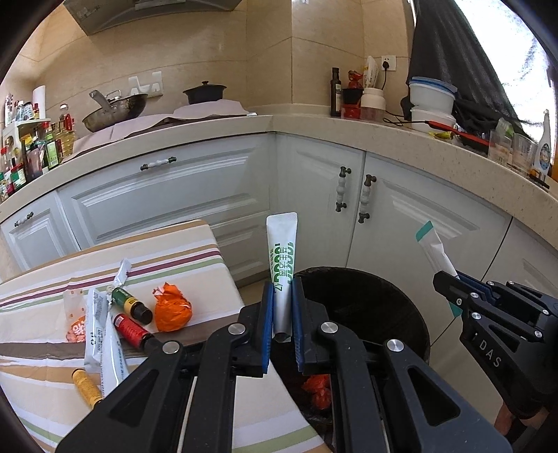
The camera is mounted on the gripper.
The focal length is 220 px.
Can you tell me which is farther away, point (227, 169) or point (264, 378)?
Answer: point (227, 169)
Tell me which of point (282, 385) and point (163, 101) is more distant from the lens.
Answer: point (163, 101)
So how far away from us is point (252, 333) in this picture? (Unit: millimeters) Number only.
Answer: 79
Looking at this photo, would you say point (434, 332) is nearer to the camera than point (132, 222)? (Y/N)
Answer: Y
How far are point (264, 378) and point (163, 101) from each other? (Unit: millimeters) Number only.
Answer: 1243
